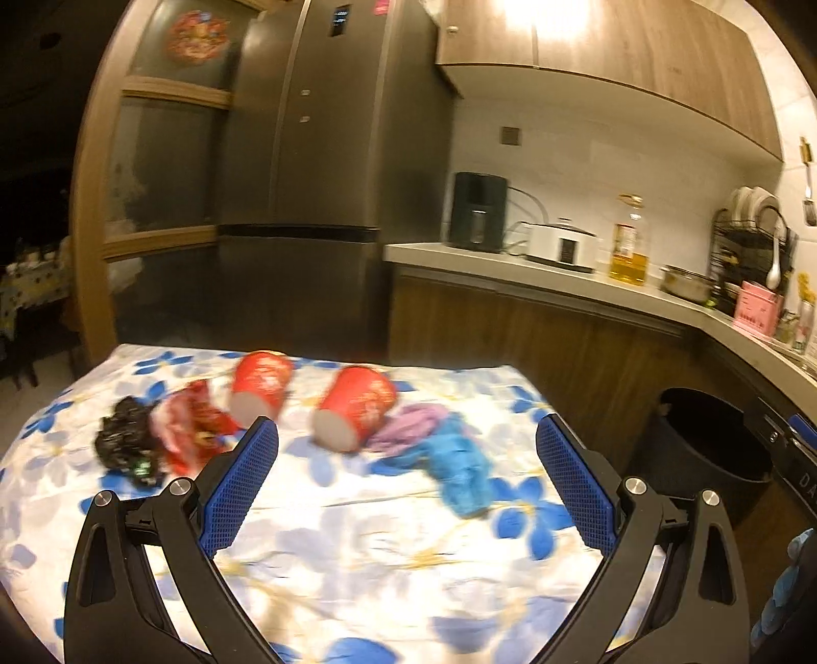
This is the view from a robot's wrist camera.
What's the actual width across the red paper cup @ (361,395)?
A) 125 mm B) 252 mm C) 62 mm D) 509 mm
C)
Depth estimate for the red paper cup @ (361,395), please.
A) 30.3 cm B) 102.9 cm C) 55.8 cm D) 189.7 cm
A)
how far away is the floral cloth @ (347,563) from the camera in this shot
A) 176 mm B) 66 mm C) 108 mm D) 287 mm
A)
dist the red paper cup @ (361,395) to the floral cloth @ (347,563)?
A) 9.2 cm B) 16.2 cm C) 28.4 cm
B)
